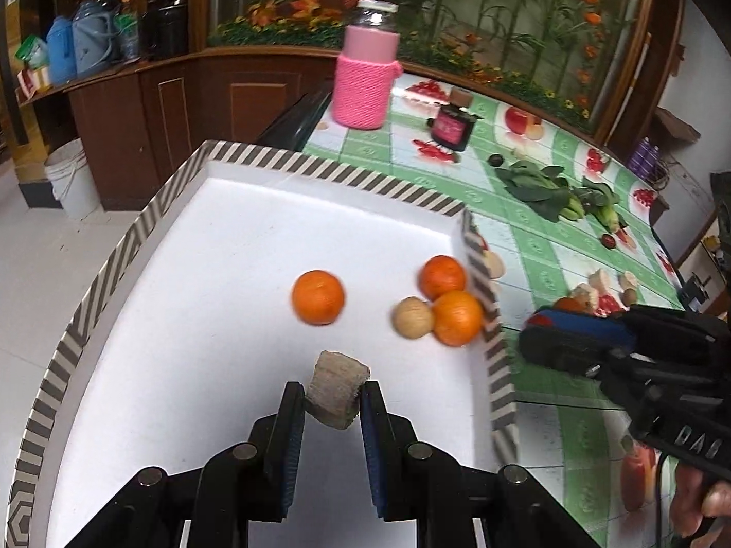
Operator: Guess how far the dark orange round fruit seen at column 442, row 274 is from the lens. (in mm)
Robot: 196
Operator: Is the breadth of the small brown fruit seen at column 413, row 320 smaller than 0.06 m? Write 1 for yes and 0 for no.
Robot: 1
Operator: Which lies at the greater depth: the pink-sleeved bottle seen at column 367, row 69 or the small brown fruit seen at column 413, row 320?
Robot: pink-sleeved bottle
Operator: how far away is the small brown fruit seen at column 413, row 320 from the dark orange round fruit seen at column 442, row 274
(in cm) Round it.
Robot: 4
